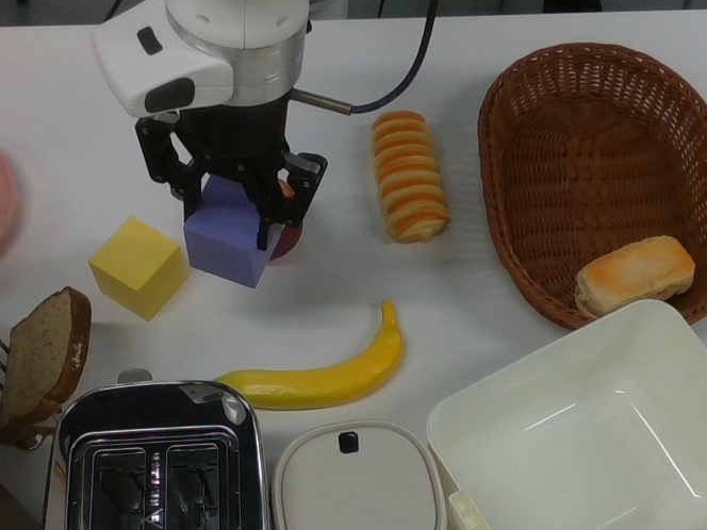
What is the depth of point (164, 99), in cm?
57.6
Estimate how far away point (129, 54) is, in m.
0.570
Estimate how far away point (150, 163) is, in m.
0.715
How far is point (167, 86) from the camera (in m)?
0.568
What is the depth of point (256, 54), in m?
0.566
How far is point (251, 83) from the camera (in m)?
0.585
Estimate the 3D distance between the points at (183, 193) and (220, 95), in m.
0.157
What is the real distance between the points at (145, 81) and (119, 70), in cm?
1.9
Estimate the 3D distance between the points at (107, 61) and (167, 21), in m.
0.044
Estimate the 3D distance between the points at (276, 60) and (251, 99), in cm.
3.1
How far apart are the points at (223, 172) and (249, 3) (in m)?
0.179
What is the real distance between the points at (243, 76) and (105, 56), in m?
0.083
